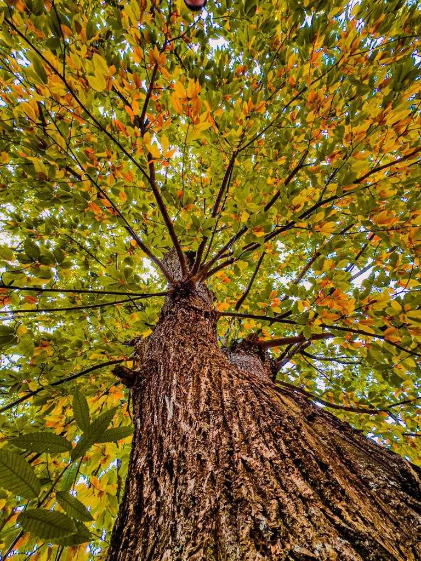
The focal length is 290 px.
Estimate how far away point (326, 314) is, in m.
1.442
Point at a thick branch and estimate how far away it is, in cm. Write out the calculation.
Pixel: (293, 340)
Endpoints: (259, 344), (334, 335)
Size in pixels = √((334 - 259)² + (344 - 335)²) = 76 px
Real size ≈ 56.6 cm
Depth = focal length · real size / size in pixels = 290 · 56.6 / 76 = 216.0 cm
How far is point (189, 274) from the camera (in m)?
2.159
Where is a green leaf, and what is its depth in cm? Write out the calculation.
Pixel: (43, 442)
Endpoints: (10, 440), (71, 445)
Size in pixels = √((71 - 10)² + (445 - 440)²) = 61 px
Real size ≈ 14.9 cm
Depth = focal length · real size / size in pixels = 290 · 14.9 / 61 = 70.8 cm
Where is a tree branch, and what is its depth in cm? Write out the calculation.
Pixel: (335, 405)
Endpoints: (275, 388), (416, 400)
Size in pixels = √((416 - 275)² + (400 - 388)²) = 142 px
Real size ≈ 101.9 cm
Depth = focal length · real size / size in pixels = 290 · 101.9 / 142 = 208.1 cm
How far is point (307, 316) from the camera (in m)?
1.514
